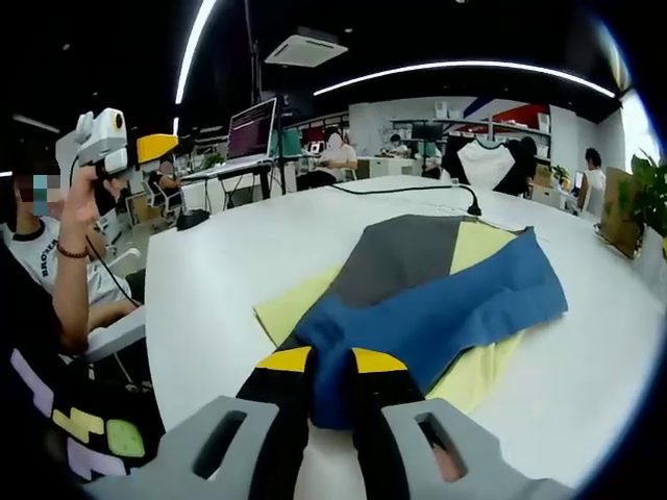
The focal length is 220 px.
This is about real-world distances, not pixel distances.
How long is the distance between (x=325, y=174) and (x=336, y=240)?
2.272m

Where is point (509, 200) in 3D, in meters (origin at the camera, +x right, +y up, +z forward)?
(0.669, 0.182, 0.609)

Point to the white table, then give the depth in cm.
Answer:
(208,271), 25.7 cm

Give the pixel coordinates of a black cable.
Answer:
(412, 190)

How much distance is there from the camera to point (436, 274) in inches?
8.61

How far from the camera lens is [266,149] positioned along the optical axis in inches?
27.82

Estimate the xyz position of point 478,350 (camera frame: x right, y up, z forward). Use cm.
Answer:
(9.4, -6.4, 10.5)

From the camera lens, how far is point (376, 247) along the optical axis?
272 millimetres

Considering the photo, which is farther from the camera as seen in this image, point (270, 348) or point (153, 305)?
point (153, 305)

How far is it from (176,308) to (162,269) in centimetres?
13.0

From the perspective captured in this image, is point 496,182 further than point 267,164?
Yes

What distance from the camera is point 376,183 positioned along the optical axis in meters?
0.810

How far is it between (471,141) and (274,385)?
4.168 ft

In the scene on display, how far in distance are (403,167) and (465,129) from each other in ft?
7.479

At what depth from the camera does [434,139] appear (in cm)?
318.2

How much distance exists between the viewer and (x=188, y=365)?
12.4 centimetres

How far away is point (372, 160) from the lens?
11.173 ft

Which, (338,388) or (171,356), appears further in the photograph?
(171,356)

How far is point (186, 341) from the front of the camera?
5.76 inches

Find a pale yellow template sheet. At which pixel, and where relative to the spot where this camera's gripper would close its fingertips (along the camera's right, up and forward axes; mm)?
[283, 314], offset (-51, 0, 52)
